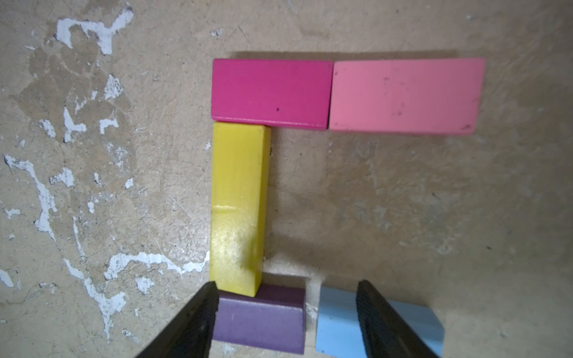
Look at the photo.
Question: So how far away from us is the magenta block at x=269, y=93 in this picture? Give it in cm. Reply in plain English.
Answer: The depth of the magenta block at x=269, y=93 is 9.8 cm.

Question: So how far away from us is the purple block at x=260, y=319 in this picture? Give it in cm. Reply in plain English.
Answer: The depth of the purple block at x=260, y=319 is 11.4 cm.

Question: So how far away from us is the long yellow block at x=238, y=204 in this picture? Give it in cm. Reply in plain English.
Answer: The depth of the long yellow block at x=238, y=204 is 10.9 cm.

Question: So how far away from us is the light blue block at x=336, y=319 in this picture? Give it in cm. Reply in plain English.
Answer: The depth of the light blue block at x=336, y=319 is 10.7 cm.

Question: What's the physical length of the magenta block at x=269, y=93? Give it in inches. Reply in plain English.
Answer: The true length of the magenta block at x=269, y=93, not its pixel size, is 2.4 in.

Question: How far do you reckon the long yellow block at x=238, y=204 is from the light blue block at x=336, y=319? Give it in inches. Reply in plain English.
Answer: The direct distance between the long yellow block at x=238, y=204 and the light blue block at x=336, y=319 works out to 3.0 in.

